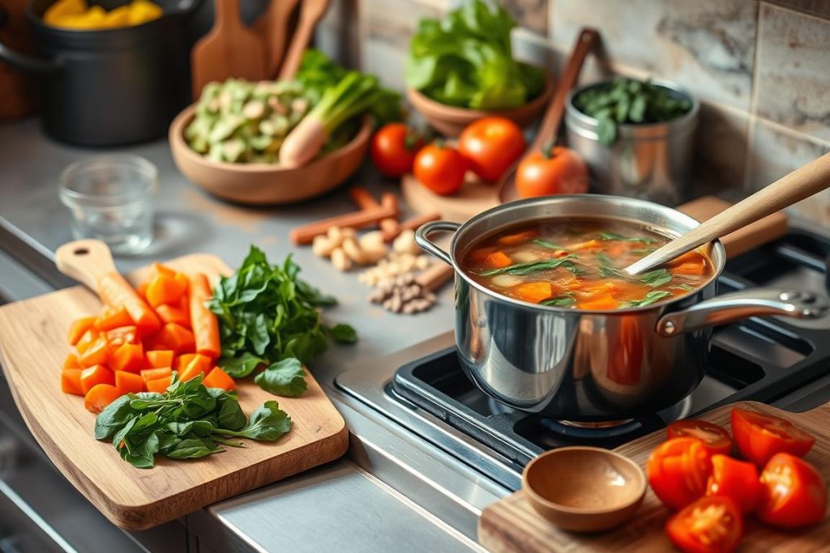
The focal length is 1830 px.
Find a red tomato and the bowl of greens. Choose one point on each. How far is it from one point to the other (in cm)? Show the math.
Red tomato: at (767, 436), depth ≈ 147.9 cm
Bowl of greens: at (635, 137), depth ≈ 191.3 cm
Difference in the image plane ≈ 28.0 cm
Depth difference = 191.3 − 147.9 = 43.4 cm
Straight-line distance = √(difference in the image plane² + depth difference²) = √(28.0² + 43.4²) = 51.6 cm
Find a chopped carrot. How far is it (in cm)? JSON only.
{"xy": [203, 318], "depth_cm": 173.9}
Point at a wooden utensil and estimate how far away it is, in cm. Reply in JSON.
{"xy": [552, 109], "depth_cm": 204.2}
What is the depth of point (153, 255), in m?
1.98
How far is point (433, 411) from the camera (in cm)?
163.3
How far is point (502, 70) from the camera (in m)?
2.03
